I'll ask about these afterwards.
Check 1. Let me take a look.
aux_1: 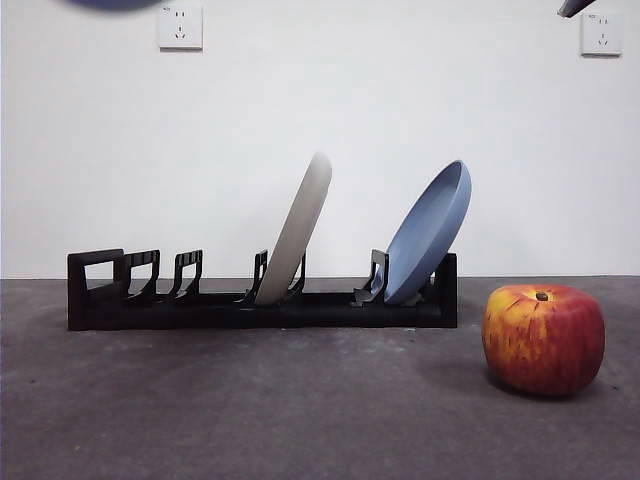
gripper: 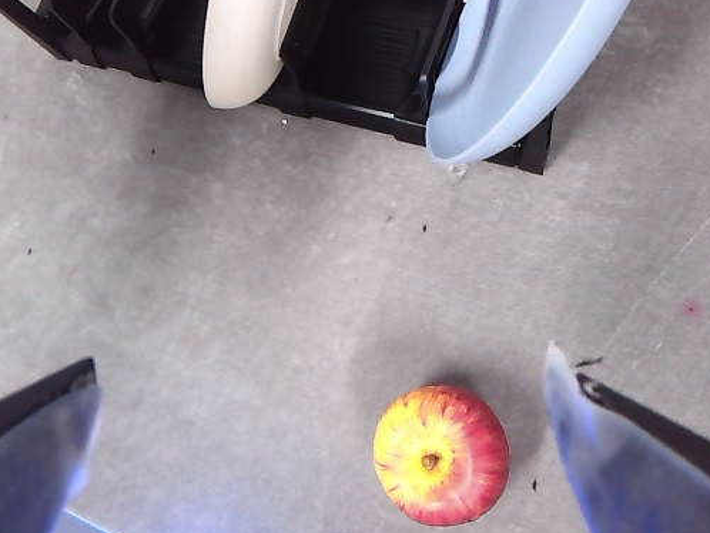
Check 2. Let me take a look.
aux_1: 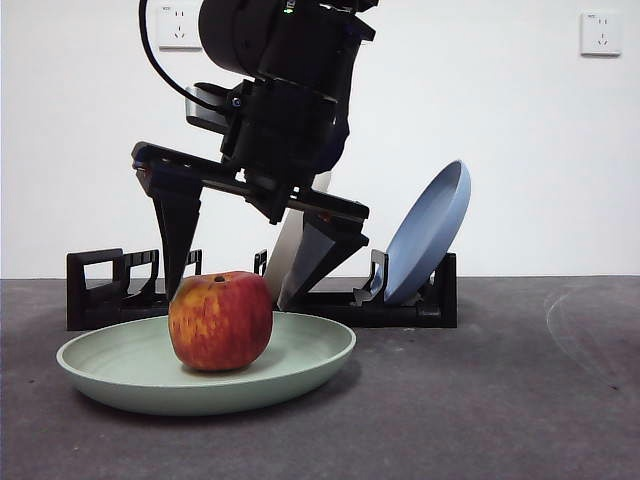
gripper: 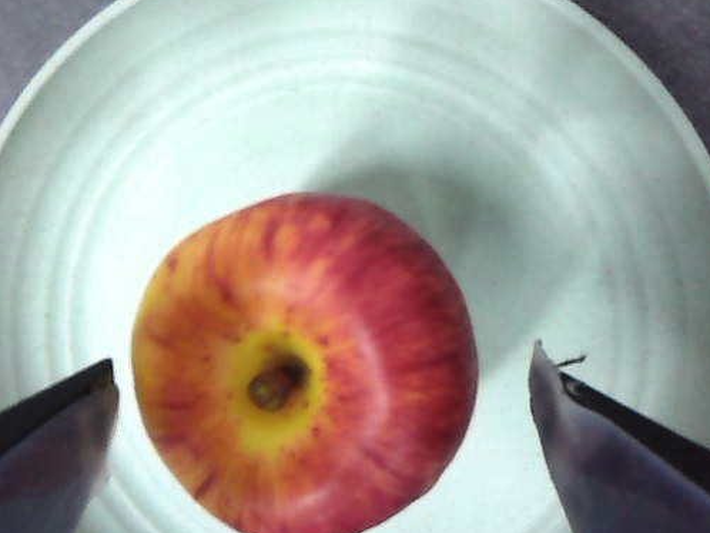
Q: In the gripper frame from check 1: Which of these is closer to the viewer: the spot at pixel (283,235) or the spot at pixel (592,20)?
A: the spot at pixel (592,20)
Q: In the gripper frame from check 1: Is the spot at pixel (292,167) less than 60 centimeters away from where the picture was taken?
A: yes
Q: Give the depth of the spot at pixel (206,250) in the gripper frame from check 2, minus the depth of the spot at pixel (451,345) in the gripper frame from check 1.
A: -26.5 centimeters
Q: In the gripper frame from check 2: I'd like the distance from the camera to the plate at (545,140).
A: 17.5 centimeters
